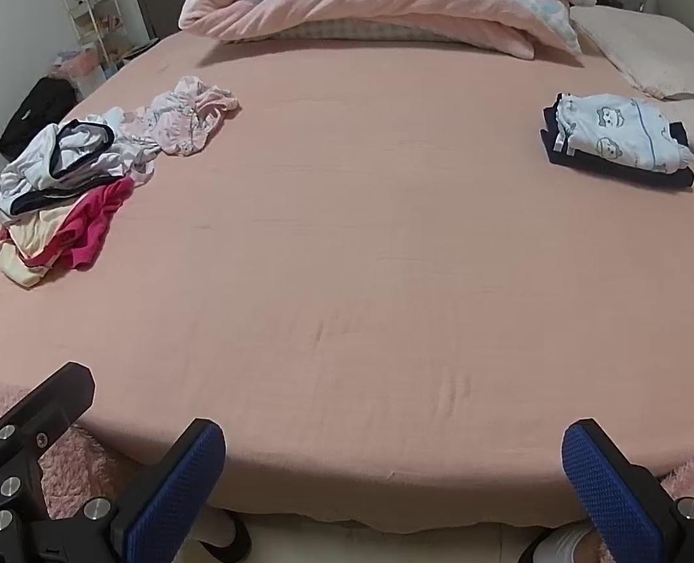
| estimated depth of the surface at (605, 163) | 433 mm. |
| estimated 3D distance, the surface at (605, 163) to the surface at (374, 401) | 418 mm. |
| camera depth of the surface at (615, 130) | 415 mm. |
| estimated depth of the surface at (150, 391) | 344 mm. |
